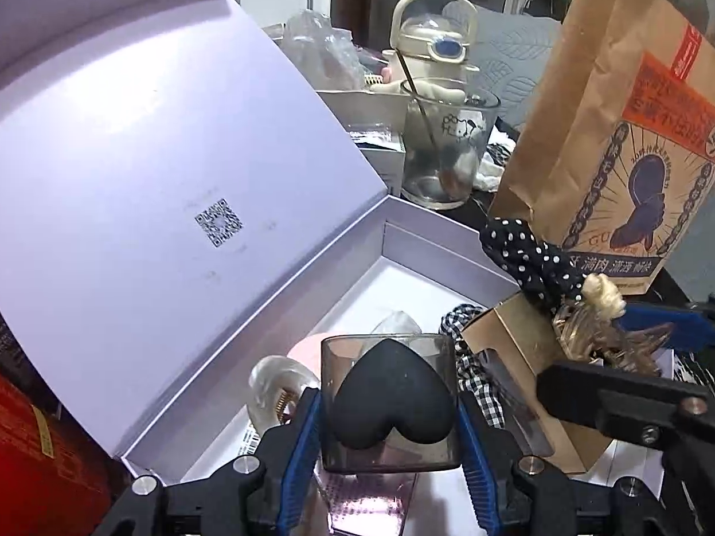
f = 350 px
Q1. In this image, is the black heart-shaped sponge at x=394, y=406 narrower than 10 millimeters? True or false?
A1. false

Q2. Work out which of the cream kettle-shaped bottle at x=433, y=39 and the black heart-shaped sponge at x=394, y=406 is closer to the camera.
A2. the black heart-shaped sponge

Q3. Camera-to-open lavender gift box at x=444, y=240 range?
A3. 229 millimeters

Q4. Please give distance of the spoon at x=422, y=110 from the cream kettle-shaped bottle at x=433, y=39.
A4. 97 millimeters

Q5. the depth at the spoon at x=422, y=110?
A5. 273 millimeters

Q6. Depth of the brown paper bag at x=633, y=137 from the viewer?
A6. 153 millimeters

